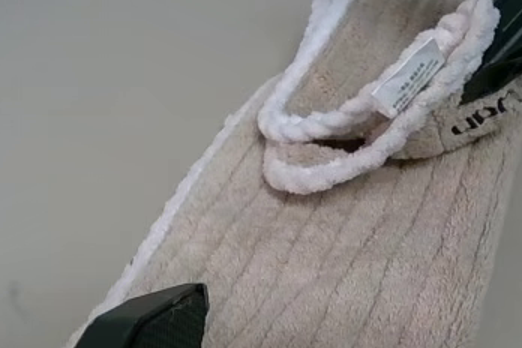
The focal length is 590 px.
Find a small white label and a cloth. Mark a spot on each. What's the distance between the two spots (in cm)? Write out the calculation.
Small white label: at (401, 86), depth ≈ 19.4 cm
Cloth: at (347, 288), depth ≈ 18.6 cm
Difference across the image ≈ 6.8 cm
Depth difference = 19.4 - 18.6 = 0.8 cm
Straight-line distance = √(difference across the image² + depth difference²) = √(6.8² + 0.8²) = 6.8 cm
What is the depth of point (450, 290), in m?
0.187
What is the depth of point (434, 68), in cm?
19.5
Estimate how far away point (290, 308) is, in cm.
18.1
